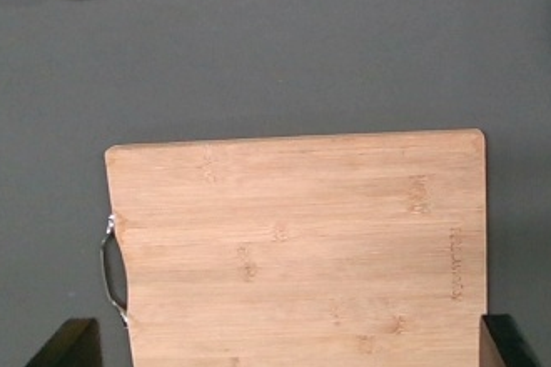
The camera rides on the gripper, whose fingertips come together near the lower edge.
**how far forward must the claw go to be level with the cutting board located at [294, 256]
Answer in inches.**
16.1

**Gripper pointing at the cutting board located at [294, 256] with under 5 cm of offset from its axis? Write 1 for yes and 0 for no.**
0

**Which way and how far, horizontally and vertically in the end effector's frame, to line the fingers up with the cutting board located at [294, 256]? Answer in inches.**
left by 1.0, down by 4.0

